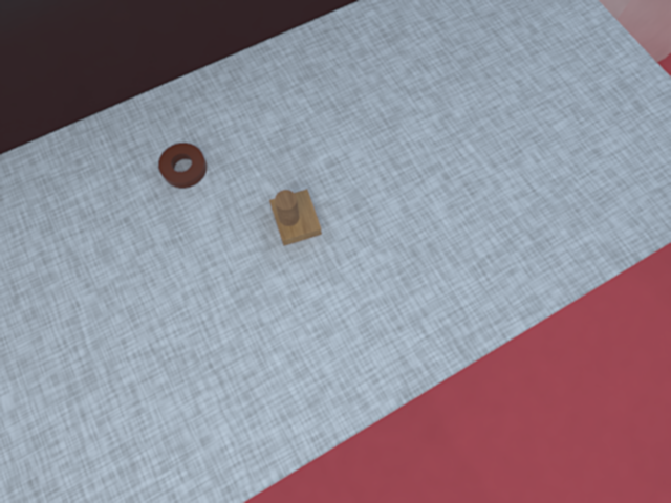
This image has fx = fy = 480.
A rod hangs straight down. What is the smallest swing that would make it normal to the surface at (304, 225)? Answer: 1°
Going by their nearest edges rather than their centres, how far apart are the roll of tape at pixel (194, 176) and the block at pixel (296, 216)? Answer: 12 centimeters
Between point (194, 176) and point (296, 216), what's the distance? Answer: 18 centimeters
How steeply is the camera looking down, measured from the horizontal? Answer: 71°
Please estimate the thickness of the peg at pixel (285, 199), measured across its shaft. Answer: 3 centimeters
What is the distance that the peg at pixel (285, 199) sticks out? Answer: 6 centimeters
